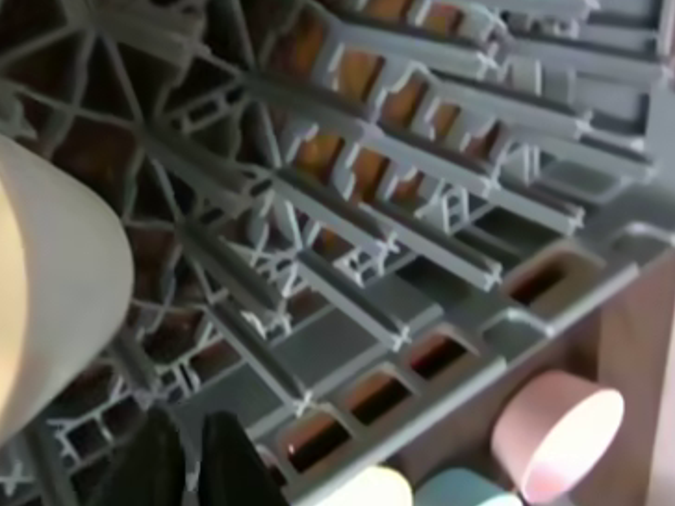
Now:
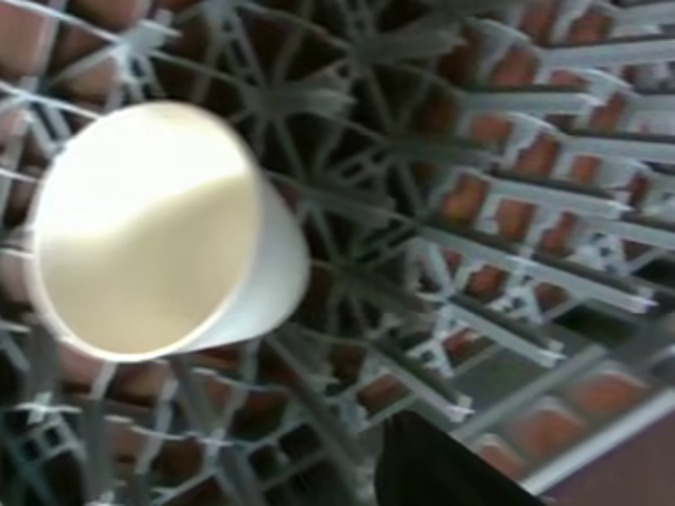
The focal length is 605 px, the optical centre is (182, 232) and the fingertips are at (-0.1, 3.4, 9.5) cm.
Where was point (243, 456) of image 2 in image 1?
[61, 436]
